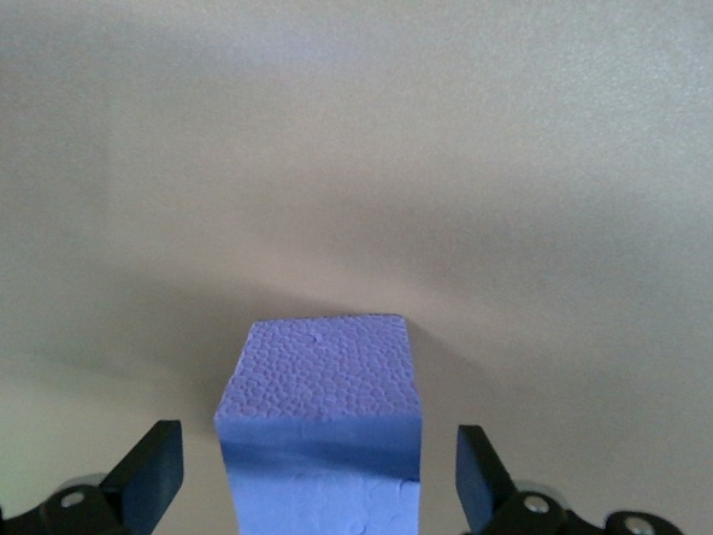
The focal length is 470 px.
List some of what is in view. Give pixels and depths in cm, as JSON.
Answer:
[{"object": "purple block", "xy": [323, 429], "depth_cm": 13.2}]

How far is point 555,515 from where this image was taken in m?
0.101

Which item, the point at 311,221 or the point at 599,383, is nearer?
the point at 311,221

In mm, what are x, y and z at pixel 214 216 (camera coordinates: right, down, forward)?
(-51, -18, 168)

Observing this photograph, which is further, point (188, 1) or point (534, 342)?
point (534, 342)

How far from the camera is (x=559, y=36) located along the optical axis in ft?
0.474

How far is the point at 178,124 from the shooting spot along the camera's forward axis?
15.5cm

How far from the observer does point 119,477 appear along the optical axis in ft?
0.377

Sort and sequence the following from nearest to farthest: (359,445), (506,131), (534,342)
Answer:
(359,445) → (506,131) → (534,342)

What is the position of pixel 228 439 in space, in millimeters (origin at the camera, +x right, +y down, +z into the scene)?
(-37, 50, 133)

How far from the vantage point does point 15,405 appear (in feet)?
0.661

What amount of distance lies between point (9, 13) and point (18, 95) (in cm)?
2.4

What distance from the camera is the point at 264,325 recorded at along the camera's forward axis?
0.180 metres

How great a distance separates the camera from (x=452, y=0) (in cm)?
14.1

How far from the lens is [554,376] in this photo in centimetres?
19.3

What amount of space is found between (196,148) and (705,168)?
6.83 inches

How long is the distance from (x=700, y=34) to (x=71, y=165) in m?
0.208

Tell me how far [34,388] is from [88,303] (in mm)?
54
